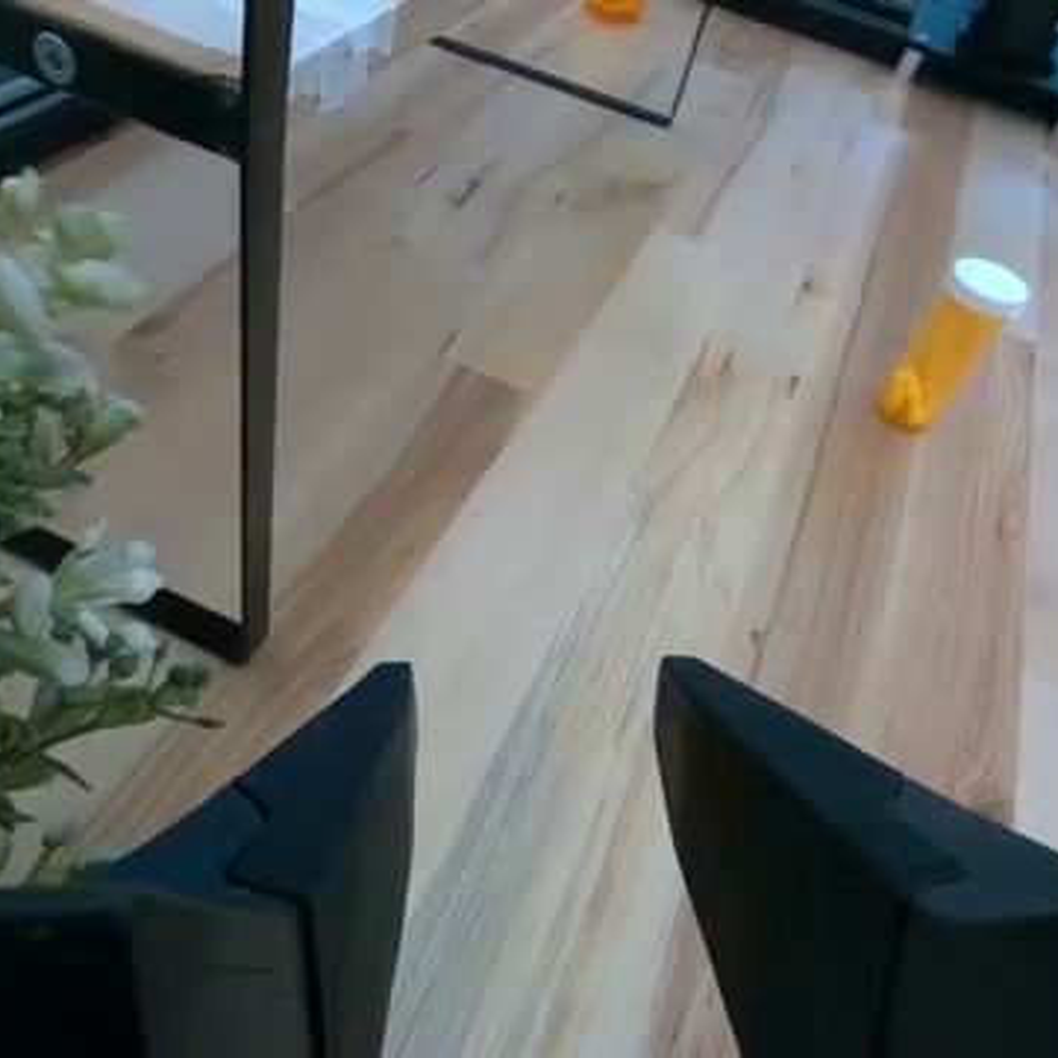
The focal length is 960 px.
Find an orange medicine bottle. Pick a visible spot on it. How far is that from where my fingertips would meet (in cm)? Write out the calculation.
Where the fingertips would meet: pixel (535, 705), depth ≈ 11.0 cm
Orange medicine bottle: pixel (983, 298), depth ≈ 32.0 cm
Forward = object depth − fingertip depth = 32.0 − 11.0 = 21.0 cm
Right of the fingertips ≈ 17.1 cm
Down from the fingertips ≈ -10.0 cm
Straight-line distance = √(forward² + right² + down²) = √(21.0² + 17.1² + (-10.0)²) = 28.9 cm
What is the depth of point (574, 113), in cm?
50.3
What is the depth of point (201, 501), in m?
0.280
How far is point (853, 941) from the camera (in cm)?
6.4
